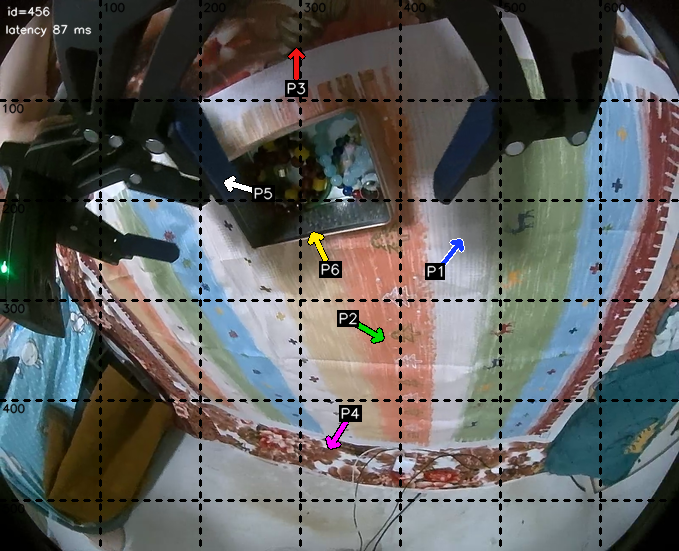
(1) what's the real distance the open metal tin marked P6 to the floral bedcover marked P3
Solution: 18.1 centimeters.
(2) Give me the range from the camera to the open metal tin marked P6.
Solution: 22.1 centimeters.
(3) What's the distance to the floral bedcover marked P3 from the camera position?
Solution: 17.6 centimeters.
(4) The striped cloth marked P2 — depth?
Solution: 37.0 centimeters.
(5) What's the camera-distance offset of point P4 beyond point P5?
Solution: 64.9 centimeters.
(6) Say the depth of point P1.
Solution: 24.7 centimeters.
